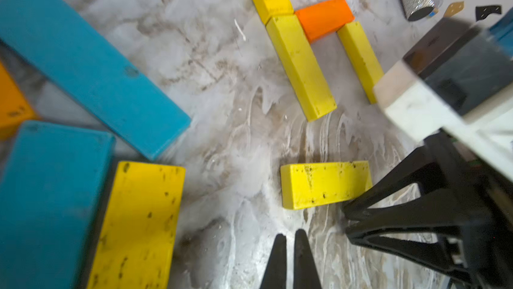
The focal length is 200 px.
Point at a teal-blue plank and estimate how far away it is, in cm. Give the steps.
Location: (42, 28)
Endpoints: (67, 93), (108, 42)
Apparent size = √((108 - 67)² + (93 - 42)²) = 65 px
Actual size ≈ 3.0 cm
Depth = focal length · actual size / apparent size = 200 · 3.0 / 65 = 9.2 cm
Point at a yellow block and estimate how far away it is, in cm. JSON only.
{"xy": [132, 261], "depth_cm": 9.3}
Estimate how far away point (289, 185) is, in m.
0.147
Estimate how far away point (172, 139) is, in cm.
11.3
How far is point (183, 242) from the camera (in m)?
0.116
